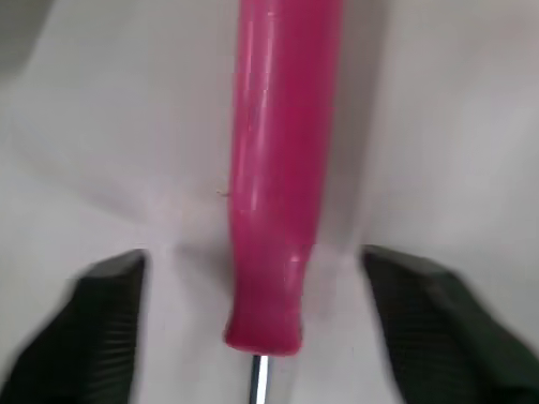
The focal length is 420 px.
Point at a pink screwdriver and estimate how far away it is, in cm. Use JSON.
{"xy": [286, 131], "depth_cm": 9.0}
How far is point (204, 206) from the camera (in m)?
0.101
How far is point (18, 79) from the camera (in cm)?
10.1
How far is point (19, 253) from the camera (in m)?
0.112
